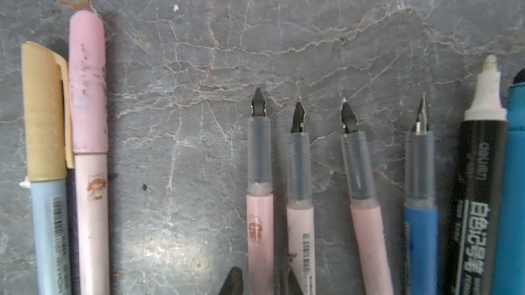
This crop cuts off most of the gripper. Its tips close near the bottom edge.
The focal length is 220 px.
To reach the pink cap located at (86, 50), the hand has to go left.
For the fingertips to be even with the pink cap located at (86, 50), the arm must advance 41mm.
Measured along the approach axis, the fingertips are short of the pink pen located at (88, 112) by 31mm.
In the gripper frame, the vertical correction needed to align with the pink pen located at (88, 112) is 60mm up.
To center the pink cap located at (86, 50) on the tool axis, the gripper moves 74mm to the left and 82mm up.
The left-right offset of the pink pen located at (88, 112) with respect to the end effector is 73mm to the left.
